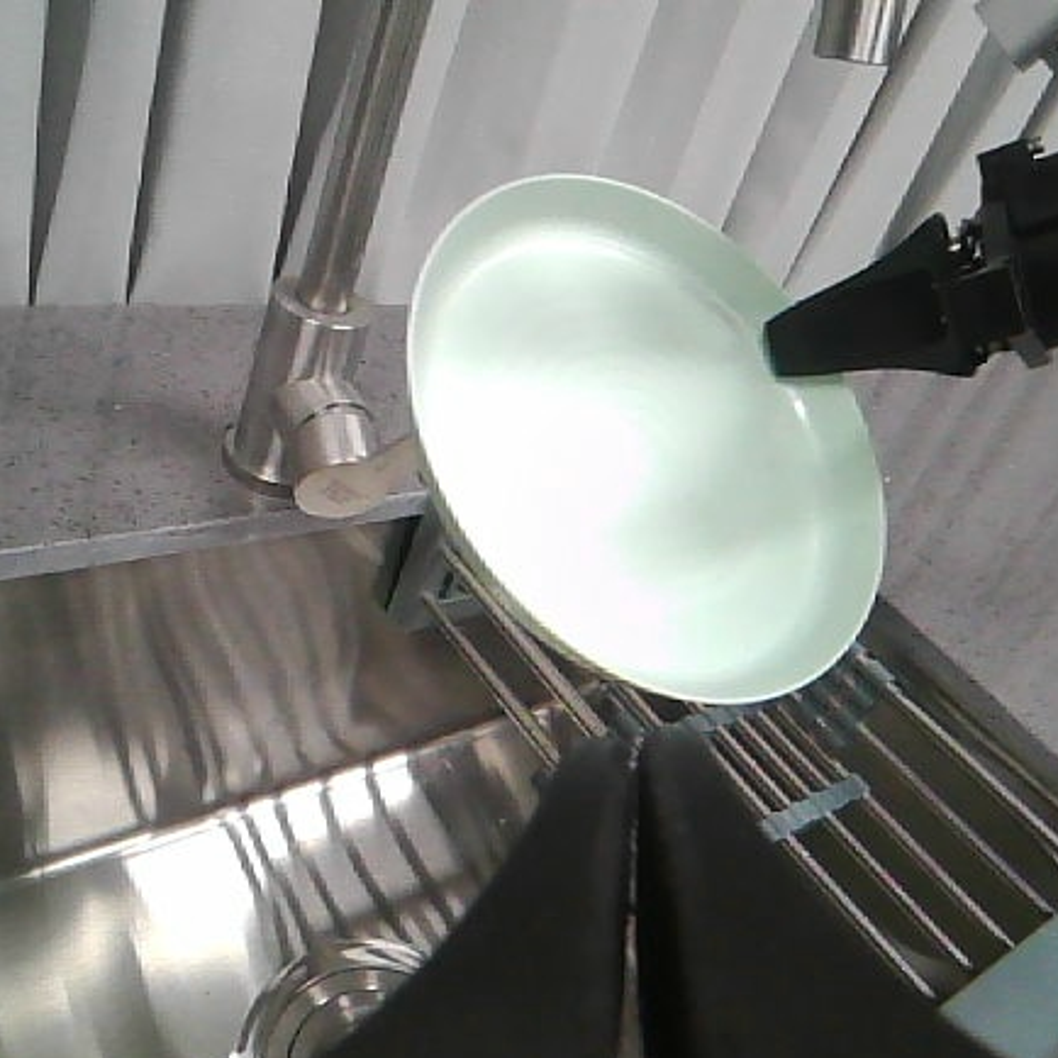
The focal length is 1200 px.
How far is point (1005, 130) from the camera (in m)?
1.054
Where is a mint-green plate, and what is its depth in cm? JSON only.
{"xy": [666, 505], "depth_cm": 40.2}
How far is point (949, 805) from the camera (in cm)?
63.6
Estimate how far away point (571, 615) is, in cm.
35.4
